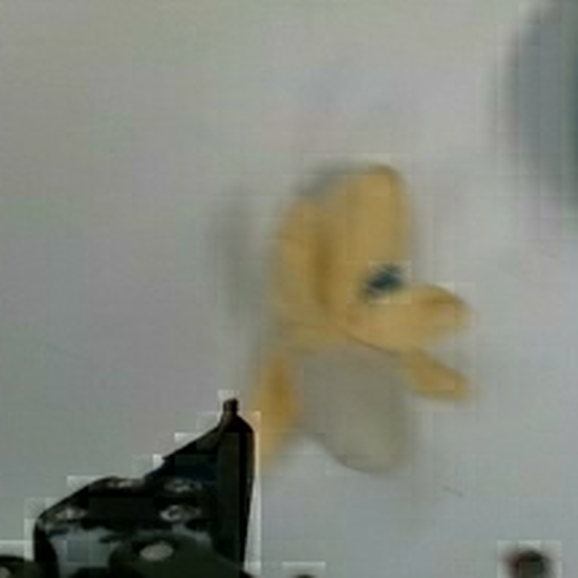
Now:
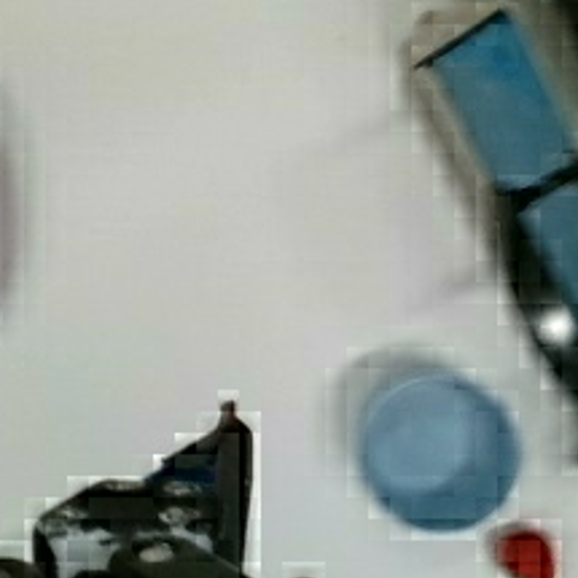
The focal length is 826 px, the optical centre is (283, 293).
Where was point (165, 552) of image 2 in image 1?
on the gripper
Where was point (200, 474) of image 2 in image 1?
on the gripper
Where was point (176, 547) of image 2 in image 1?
on the gripper
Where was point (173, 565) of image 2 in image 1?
on the gripper
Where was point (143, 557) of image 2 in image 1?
on the gripper
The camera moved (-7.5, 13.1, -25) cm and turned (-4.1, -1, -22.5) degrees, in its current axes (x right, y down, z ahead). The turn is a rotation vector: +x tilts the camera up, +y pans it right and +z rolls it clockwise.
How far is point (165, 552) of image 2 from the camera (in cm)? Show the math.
In image 1: it moves with the camera, so can't triangulate
Estimated depth ~ 10.2 cm
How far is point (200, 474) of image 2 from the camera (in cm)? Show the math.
In image 1: it moves with the camera, so can't triangulate
Estimated depth ~ 13.2 cm
